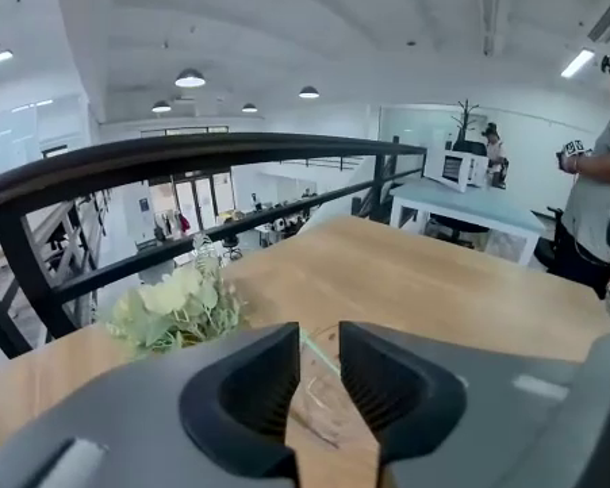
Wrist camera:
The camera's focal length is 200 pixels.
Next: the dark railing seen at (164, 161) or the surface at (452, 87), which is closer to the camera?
The dark railing seen at (164, 161).
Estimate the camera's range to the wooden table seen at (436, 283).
35.1 cm.
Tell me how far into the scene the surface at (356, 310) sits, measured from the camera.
30.7 cm.
